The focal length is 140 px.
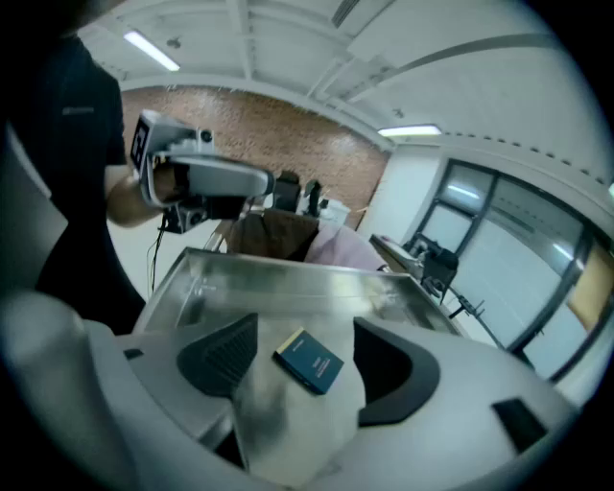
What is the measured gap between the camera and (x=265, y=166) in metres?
2.790

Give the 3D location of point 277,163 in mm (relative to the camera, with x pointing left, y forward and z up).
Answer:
(615, 2810, 1731)

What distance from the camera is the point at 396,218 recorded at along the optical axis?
273.8cm

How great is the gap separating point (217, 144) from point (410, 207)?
4052 mm

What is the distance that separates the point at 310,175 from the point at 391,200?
6.294 ft

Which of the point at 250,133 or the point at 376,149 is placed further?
the point at 376,149

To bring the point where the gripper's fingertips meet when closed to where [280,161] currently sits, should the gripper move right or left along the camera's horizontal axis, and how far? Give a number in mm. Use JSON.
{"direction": "left", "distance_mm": 545}

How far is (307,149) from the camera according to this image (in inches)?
107.95

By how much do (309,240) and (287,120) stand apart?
10.069 feet

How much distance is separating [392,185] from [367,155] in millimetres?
921

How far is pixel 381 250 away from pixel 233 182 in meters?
2.152

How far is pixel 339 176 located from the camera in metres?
3.180

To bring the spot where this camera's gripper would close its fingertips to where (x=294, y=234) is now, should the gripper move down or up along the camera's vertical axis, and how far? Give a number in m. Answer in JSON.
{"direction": "up", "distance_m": 0.092}

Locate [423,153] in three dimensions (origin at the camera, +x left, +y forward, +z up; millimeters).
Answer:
(-2325, 2132, 1815)

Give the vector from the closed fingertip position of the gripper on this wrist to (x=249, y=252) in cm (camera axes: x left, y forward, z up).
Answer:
(21.2, 43.1, 2.3)

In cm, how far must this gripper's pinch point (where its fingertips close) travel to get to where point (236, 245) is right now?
45.8

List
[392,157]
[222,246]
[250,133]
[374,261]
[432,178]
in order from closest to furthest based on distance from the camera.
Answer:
[222,246] → [374,261] → [432,178] → [250,133] → [392,157]

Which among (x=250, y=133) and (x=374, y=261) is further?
(x=250, y=133)

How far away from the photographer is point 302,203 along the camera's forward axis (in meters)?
2.890

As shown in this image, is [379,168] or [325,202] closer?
[325,202]

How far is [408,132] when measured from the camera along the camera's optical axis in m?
1.656

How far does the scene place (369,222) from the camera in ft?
11.367

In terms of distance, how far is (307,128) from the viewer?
2.506 metres

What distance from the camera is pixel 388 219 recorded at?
2958mm

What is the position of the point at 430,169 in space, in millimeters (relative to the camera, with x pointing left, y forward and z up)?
(-2299, 2026, 1411)

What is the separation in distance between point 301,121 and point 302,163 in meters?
0.884

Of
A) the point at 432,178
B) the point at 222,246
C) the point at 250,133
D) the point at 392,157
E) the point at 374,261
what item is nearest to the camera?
the point at 222,246
